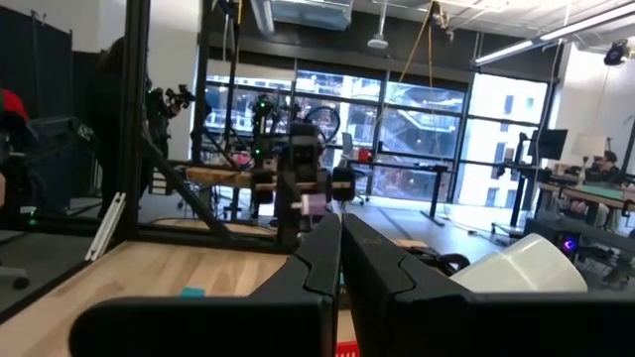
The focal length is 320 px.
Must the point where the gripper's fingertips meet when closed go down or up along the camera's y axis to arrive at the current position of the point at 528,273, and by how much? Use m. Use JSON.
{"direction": "down", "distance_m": 0.108}

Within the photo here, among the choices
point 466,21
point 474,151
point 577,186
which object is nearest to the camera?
point 577,186

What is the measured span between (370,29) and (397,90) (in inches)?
35.51

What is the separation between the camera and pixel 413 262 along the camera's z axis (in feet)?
0.23

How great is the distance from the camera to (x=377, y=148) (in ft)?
15.12

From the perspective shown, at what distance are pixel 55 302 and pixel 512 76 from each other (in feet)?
17.74

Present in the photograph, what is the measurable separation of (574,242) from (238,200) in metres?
2.99

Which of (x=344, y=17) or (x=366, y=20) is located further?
(x=366, y=20)

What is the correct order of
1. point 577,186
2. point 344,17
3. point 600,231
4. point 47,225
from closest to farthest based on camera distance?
point 47,225 < point 600,231 < point 577,186 < point 344,17

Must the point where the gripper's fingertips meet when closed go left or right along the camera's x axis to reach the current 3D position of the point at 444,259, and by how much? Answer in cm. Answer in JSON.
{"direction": "right", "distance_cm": 29.5}

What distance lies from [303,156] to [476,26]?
4711 mm

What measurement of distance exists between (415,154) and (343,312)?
4382mm

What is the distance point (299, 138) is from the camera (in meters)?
0.60

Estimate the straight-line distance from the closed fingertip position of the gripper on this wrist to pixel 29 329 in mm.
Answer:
506

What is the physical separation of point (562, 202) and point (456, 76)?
2.14 meters

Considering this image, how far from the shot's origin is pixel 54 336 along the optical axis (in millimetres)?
397

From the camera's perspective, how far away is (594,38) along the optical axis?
4267 mm

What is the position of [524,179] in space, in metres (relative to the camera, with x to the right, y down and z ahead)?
(2.379, 0.054, 3.641)

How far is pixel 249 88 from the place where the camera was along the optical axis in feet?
13.94

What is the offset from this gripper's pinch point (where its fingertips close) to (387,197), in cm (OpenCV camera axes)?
(103.1, 30.8, 457.5)

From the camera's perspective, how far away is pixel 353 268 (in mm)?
86

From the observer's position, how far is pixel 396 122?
4590mm

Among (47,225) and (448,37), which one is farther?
(448,37)

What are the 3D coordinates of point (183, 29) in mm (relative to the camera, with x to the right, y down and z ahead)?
(-1365, -1504, 3293)

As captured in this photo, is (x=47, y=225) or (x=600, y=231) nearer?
(x=47, y=225)

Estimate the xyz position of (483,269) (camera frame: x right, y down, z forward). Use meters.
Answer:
(0.234, 0.131, 0.446)

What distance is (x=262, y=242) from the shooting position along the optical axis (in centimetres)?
74.8
